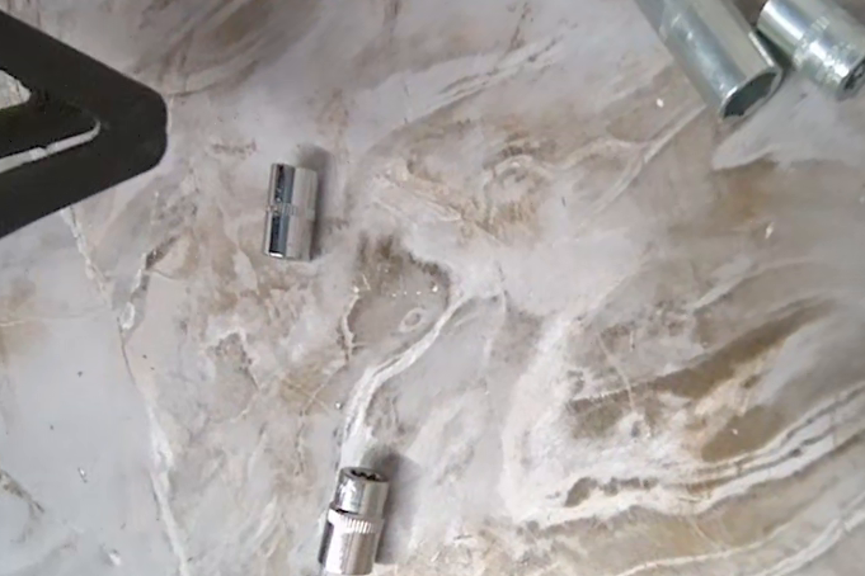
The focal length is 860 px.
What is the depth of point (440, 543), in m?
0.237
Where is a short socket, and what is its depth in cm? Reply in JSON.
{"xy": [357, 514], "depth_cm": 23.5}
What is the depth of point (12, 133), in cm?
19.6
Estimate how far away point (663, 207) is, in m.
0.208
